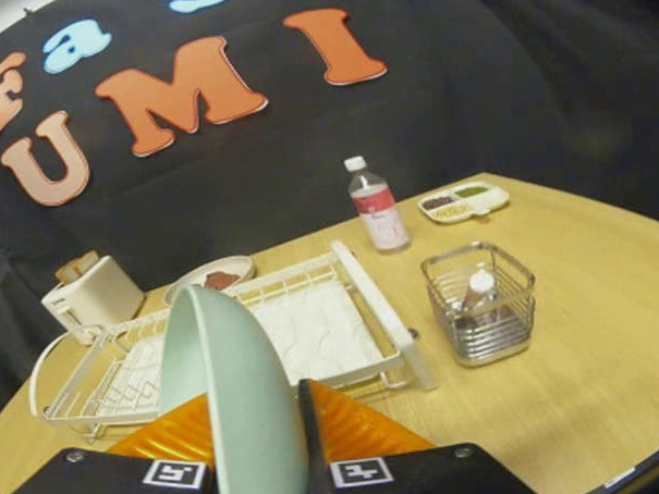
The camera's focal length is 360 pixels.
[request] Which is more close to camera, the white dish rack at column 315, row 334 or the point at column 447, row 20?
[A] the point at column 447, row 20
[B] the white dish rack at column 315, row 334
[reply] [B]
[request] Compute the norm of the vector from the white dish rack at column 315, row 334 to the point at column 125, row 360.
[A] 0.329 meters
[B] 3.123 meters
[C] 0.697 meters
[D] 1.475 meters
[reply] [A]
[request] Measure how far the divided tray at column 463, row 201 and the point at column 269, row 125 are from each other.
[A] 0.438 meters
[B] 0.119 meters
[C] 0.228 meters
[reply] [A]
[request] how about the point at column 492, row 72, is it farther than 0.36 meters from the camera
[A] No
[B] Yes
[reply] [B]
